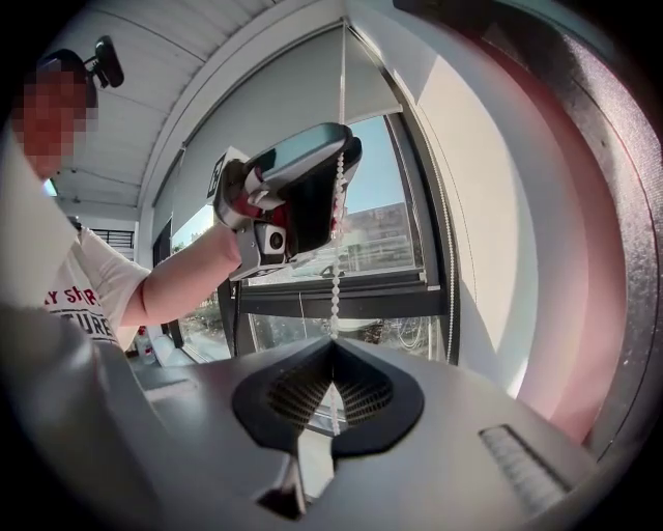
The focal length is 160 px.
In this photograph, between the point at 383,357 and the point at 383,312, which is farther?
the point at 383,312

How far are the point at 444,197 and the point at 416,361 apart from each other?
1.274ft

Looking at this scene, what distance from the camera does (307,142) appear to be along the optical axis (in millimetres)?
104

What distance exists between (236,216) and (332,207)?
0.310 feet

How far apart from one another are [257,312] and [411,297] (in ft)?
1.935

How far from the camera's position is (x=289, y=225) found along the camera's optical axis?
6.70 inches

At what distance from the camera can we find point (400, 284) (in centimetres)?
39.2

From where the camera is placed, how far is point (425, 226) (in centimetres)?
35.9

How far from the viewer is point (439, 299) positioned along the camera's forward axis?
1.164 ft

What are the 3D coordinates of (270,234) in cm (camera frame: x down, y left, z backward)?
(-2.7, 6.4, -14.5)

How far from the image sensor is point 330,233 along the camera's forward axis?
0.160m

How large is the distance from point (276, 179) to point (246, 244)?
0.070 m

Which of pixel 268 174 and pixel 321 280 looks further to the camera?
pixel 321 280

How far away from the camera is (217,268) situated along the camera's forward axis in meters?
0.190

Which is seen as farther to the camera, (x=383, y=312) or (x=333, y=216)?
(x=383, y=312)

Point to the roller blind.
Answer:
(290, 92)

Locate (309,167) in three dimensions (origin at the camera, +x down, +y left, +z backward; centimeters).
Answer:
(-7.8, 2.2, -11.6)

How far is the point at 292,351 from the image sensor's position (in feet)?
0.280
